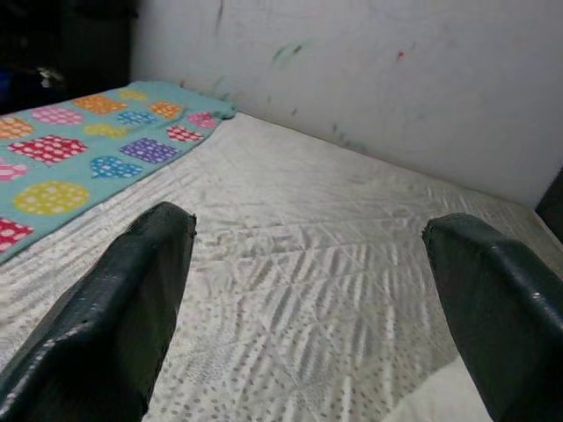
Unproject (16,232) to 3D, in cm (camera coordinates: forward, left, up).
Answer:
(61.2, 45.1, -4.2)

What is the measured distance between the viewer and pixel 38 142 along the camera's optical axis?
2.892ft

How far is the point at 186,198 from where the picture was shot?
831 mm

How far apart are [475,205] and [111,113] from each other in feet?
4.055

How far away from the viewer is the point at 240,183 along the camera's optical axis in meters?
0.956

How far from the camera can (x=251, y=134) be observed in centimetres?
128.3

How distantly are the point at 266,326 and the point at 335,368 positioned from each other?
0.401ft

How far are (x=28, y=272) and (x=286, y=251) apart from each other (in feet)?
1.462

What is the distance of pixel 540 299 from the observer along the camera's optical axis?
6.1 centimetres

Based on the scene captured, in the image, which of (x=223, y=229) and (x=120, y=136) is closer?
(x=223, y=229)

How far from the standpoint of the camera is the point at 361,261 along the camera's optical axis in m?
0.782

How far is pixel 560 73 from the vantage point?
3.721ft

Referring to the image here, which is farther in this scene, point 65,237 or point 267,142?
point 267,142

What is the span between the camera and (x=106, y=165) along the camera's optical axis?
34.11 inches

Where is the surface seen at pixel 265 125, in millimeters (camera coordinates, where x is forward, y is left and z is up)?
(1402, 59, 324)

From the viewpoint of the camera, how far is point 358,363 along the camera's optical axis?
550mm

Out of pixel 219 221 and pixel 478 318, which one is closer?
pixel 478 318

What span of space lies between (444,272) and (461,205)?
1229 millimetres

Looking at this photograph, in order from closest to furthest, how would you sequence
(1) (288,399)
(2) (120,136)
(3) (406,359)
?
(1) (288,399) < (3) (406,359) < (2) (120,136)

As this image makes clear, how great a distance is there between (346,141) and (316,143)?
0.472 ft

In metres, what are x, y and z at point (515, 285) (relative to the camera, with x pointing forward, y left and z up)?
(0.066, -0.044, -0.014)

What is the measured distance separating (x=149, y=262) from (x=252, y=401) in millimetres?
459

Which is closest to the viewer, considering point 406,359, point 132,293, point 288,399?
point 132,293
